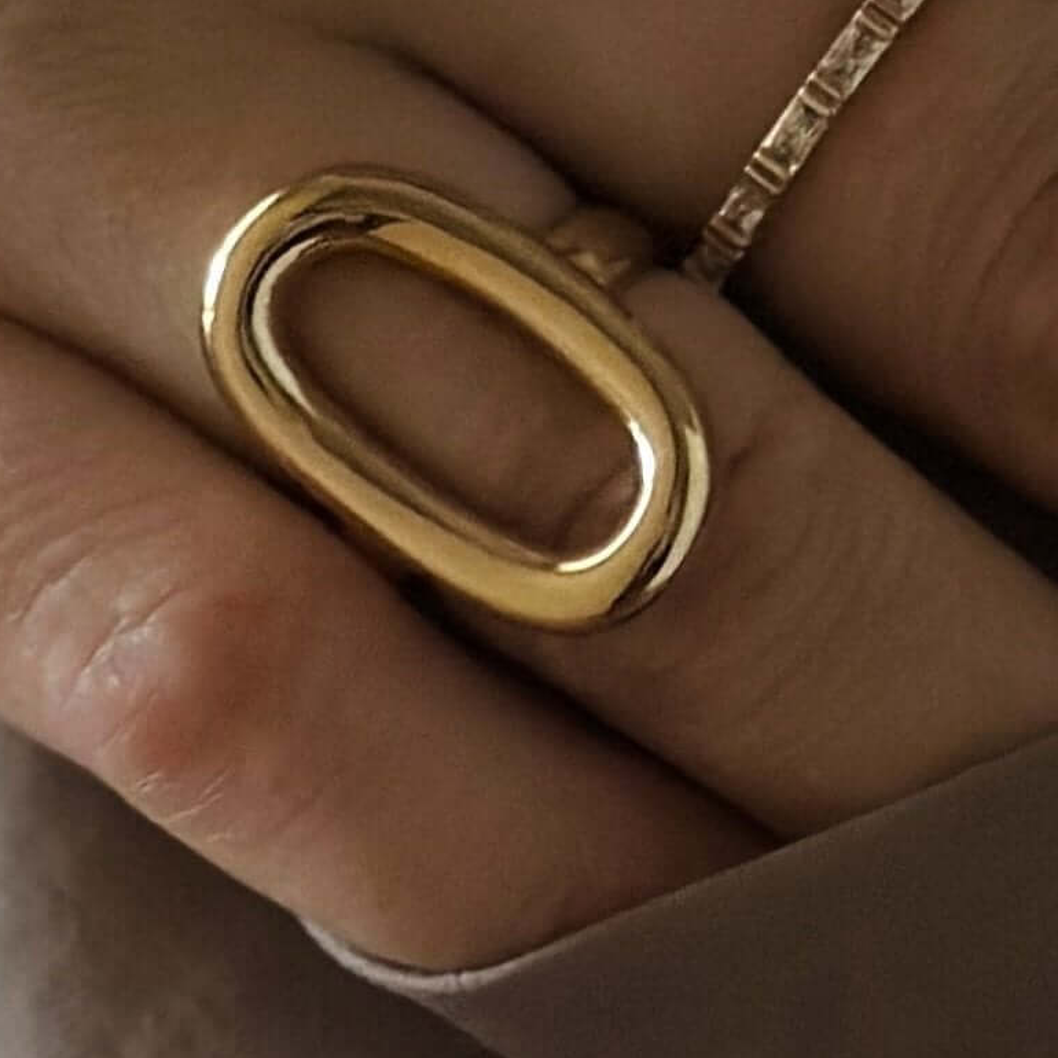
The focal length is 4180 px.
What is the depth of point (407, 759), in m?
0.164
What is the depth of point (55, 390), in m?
0.171
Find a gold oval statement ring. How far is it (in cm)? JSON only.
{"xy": [526, 301], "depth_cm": 16.5}
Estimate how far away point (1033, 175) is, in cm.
17.4
